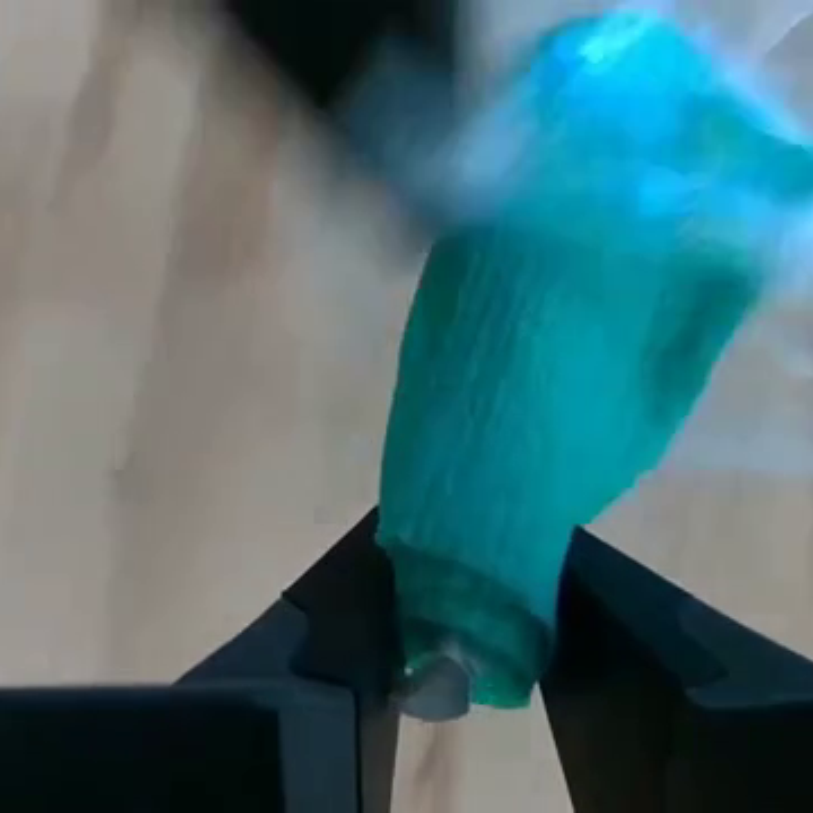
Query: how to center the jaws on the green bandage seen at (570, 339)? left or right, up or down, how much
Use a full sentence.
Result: The alignment correction needed for the green bandage seen at (570, 339) in the gripper's frame is 0.009 m right and 0.034 m up.
